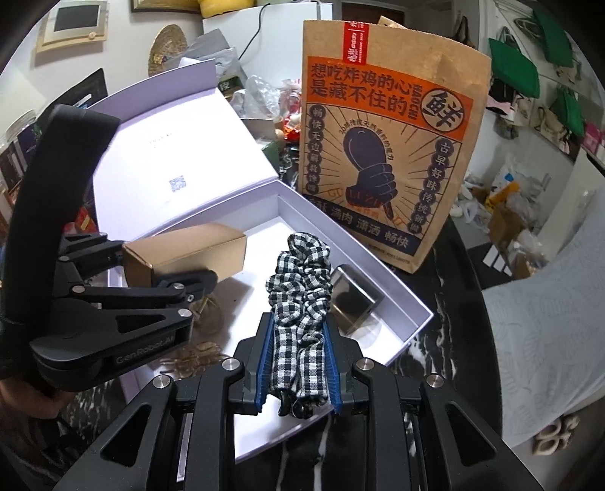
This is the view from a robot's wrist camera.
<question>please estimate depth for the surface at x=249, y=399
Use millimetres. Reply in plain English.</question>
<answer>It's about 64 mm away.</answer>
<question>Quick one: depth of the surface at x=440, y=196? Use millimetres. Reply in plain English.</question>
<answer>I'd say 164 mm.</answer>
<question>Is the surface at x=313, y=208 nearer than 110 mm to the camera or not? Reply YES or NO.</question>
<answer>NO</answer>
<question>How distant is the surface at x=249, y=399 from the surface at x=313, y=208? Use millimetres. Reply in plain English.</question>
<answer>It comes to 190 mm.</answer>
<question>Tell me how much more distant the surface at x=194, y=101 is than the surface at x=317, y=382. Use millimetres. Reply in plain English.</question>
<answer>My estimate is 181 mm.</answer>
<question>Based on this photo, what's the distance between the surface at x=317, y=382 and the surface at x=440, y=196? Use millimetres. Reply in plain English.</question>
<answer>They're about 170 mm apart.</answer>
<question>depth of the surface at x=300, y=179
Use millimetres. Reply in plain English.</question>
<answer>Approximately 238 mm.</answer>
